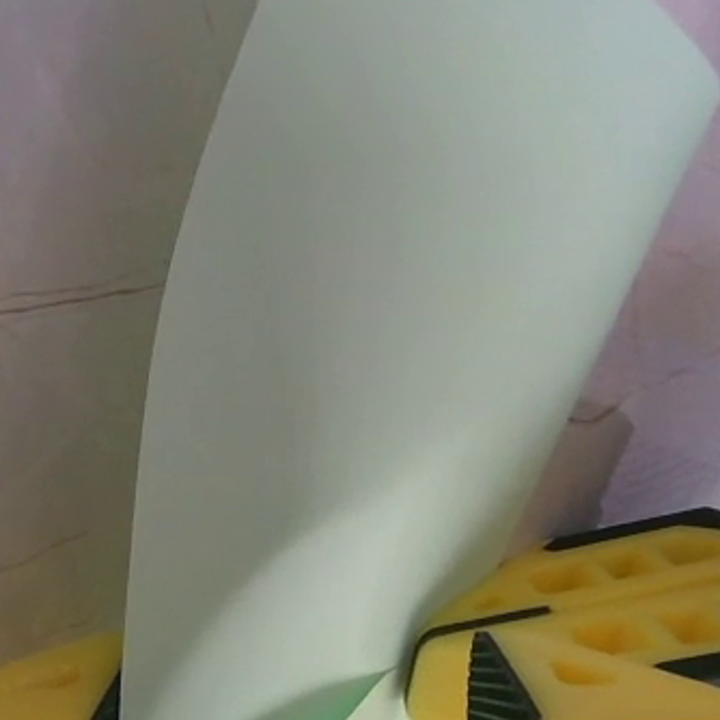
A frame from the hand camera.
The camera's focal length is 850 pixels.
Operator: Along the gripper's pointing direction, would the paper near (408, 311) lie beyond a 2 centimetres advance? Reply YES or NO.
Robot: YES
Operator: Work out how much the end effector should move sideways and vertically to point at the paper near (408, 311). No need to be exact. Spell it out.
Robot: right: one centimetre, up: three centimetres
